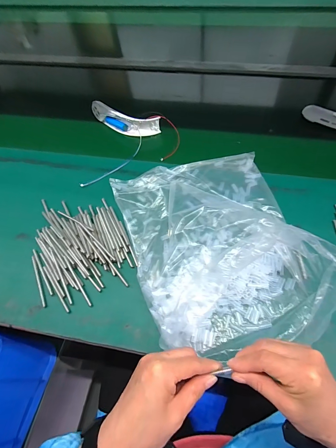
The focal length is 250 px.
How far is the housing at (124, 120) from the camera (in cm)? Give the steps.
Edges: (92, 113), (160, 130)
True size ≈ 18.0 cm
Size in pixels = √((160 - 92)² + (130 - 113)²) = 70 px
Depth = focal length × true size / size in pixels = 250 × 18.0 / 70 = 64.3 cm
